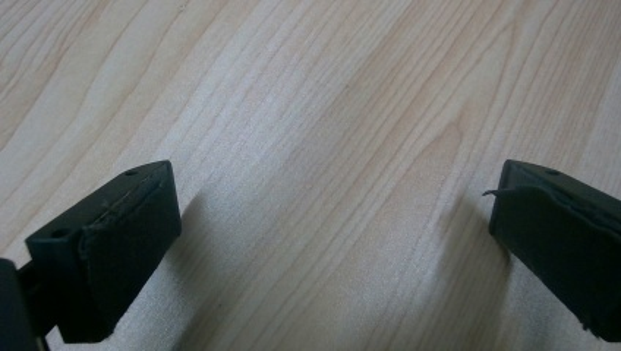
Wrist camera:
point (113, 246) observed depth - 6 centimetres
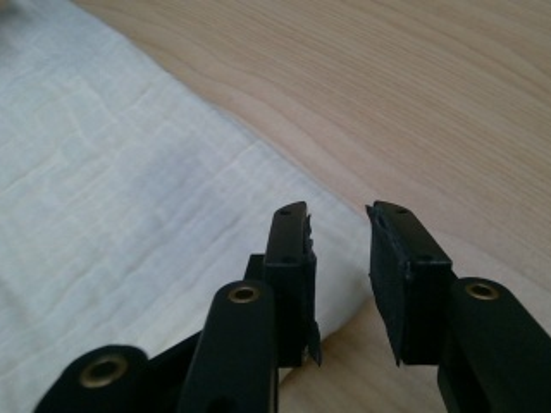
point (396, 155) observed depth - 16 centimetres
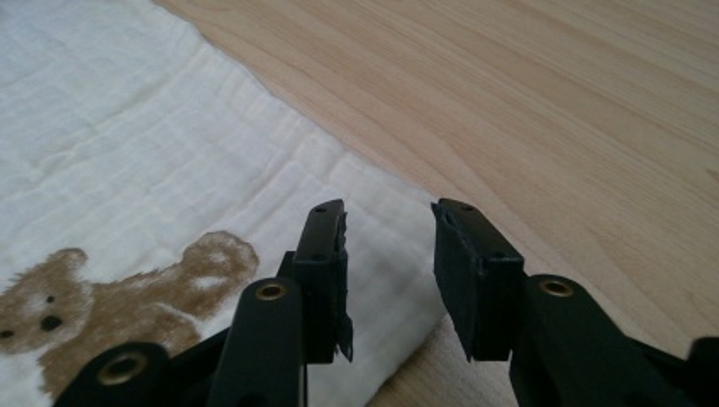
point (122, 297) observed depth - 11 centimetres
